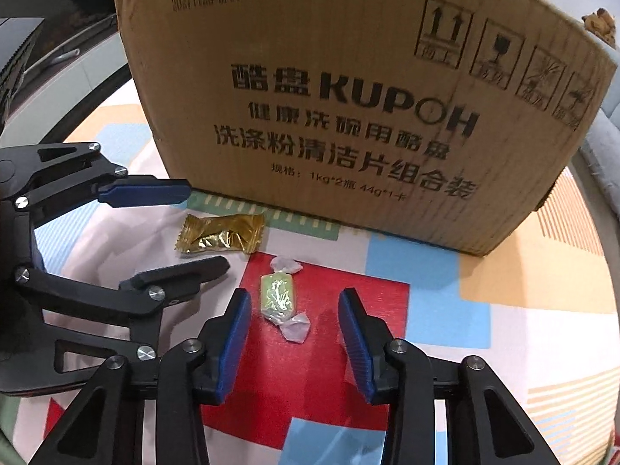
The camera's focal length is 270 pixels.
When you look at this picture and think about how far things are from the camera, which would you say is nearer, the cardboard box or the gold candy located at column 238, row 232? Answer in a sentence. Looking at the cardboard box and the gold candy located at column 238, row 232, the camera sits closer to the cardboard box.
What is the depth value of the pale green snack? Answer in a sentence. In this image, the depth of the pale green snack is roughly 132 mm.
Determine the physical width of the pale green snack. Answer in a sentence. The true width of the pale green snack is 17 mm.
